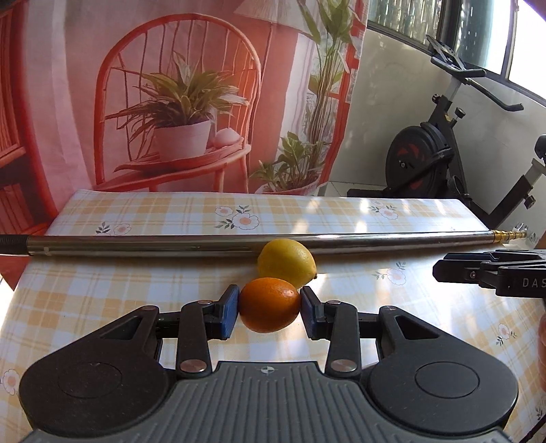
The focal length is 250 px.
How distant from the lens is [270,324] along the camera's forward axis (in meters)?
0.13

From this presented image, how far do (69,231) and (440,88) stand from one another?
1.84 m

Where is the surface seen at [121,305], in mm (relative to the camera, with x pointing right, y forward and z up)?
(-155, 231, -79)

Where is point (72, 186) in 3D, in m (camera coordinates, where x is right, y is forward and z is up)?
(-0.387, 0.391, 0.087)

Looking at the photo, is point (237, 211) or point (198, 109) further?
point (198, 109)

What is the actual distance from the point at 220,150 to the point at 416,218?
48.1 cm

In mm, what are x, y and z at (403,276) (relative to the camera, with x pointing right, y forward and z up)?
(188, 317, -63)

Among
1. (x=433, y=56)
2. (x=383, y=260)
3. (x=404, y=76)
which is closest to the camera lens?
(x=383, y=260)

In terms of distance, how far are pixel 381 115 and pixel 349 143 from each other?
0.27 metres

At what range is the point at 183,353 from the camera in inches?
2.51

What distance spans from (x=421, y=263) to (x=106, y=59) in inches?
24.76

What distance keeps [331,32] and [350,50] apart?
0.15m

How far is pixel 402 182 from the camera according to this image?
1.23 meters

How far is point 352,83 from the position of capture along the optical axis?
0.83 m

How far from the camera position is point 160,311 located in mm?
236

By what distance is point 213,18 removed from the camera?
380mm

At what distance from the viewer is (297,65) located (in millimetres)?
616

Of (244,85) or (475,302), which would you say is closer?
(475,302)

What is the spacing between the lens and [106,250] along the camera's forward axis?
26.4 cm

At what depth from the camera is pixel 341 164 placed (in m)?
1.47

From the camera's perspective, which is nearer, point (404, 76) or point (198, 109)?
point (198, 109)

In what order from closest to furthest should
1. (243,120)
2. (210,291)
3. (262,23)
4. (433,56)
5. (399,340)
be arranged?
(399,340), (210,291), (262,23), (243,120), (433,56)

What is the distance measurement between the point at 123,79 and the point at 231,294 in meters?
0.46
